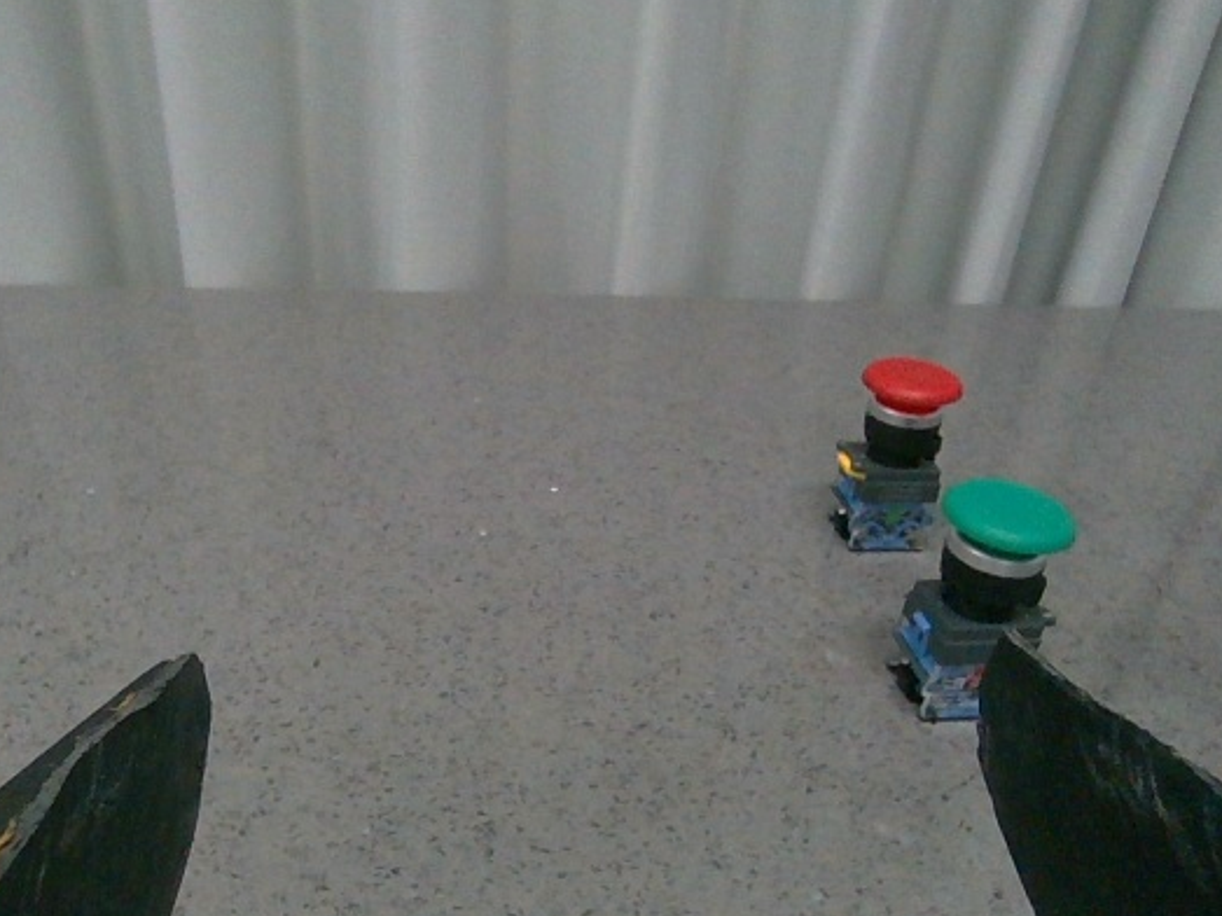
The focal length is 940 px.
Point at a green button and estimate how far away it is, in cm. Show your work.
Pixel: (1003, 515)
Edge pixels: (947, 517), (1071, 517)
Apparent span = 1071 - 947 = 124 px
Actual span: about 3.6 cm
Distance = focal length * actual span / apparent span = 940 * 3.6 / 124 = 27.3 cm
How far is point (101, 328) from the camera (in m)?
0.634
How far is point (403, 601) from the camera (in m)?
0.365
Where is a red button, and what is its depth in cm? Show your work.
Pixel: (921, 386)
Edge pixels: (868, 386), (961, 386)
Apparent span = 961 - 868 = 93 px
Actual span: about 3.6 cm
Distance = focal length * actual span / apparent span = 940 * 3.6 / 93 = 36.4 cm
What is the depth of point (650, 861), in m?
0.259
